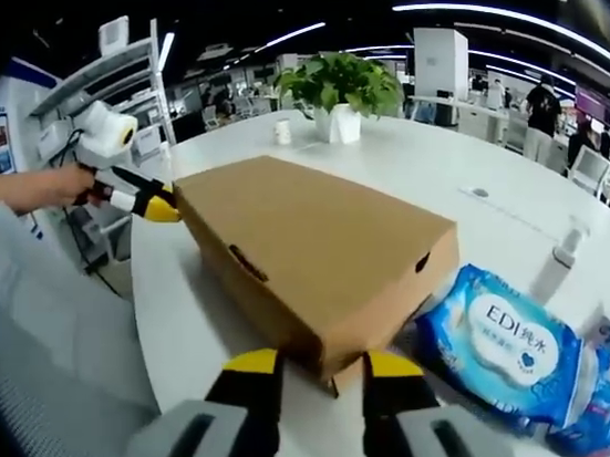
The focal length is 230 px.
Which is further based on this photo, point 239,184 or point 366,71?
point 366,71

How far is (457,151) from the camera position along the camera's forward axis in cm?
59.2

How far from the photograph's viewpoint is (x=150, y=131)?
1.650 metres

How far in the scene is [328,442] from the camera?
0.119 metres

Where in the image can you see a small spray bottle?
(561, 259)

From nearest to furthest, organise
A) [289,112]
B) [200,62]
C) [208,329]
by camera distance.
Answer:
[208,329] → [289,112] → [200,62]

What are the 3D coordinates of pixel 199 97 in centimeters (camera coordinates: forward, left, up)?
(514.2, 288.4, 354.8)

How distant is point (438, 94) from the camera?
3.894 meters

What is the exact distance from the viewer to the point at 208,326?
0.221m

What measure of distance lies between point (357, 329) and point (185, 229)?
0.385 metres

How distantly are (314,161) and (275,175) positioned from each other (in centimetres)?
35.1

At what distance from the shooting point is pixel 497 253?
24.1 centimetres

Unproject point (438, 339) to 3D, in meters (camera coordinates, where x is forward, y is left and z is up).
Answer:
(0.138, -0.098, -0.082)

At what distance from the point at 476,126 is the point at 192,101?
6318 millimetres

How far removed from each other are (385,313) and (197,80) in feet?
22.880

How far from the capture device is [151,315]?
9.44 inches

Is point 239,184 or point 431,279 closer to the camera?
point 431,279

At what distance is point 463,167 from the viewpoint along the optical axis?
483 mm
